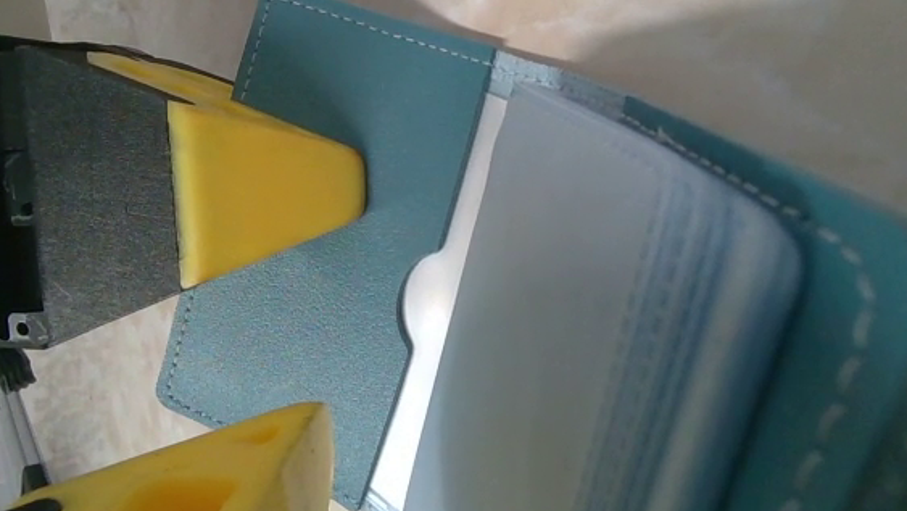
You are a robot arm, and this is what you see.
Find: distance between gripper tips and the wallet near [345, 300]. Answer in millimeters. Tell me briefly.
=> Distance is 50 millimeters.
